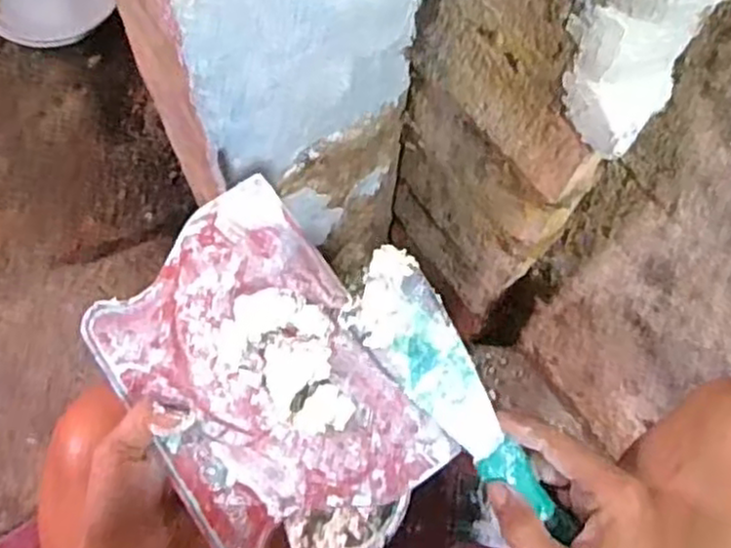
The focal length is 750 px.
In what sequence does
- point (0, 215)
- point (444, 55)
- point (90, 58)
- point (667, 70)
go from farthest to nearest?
point (90, 58), point (0, 215), point (444, 55), point (667, 70)

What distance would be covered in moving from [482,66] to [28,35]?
85.3 cm

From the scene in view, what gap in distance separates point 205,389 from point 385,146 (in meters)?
0.364

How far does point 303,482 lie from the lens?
417 mm

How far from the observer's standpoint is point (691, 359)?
0.598m

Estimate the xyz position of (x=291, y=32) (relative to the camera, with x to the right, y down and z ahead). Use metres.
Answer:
(-0.047, -0.155, 0.480)

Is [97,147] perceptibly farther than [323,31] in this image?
Yes

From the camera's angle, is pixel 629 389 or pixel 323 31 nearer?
pixel 323 31

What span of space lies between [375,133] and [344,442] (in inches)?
13.55

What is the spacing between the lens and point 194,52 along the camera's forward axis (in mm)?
451

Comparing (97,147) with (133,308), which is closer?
(133,308)

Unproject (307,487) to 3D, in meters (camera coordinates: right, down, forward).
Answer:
(-0.032, 0.119, 0.416)

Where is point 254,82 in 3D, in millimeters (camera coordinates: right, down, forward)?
(-75, -130, 508)

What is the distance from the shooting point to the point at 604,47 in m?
0.415

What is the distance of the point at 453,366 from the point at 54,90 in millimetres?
917

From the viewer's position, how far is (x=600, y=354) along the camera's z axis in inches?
29.02

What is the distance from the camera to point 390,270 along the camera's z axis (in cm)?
37.8

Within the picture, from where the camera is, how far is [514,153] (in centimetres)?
55.2

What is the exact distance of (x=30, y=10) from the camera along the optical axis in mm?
1104

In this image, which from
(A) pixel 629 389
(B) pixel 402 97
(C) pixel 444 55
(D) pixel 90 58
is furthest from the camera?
(D) pixel 90 58

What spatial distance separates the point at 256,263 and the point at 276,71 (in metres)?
0.141

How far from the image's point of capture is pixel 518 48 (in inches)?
18.62

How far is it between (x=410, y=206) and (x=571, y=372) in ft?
0.843
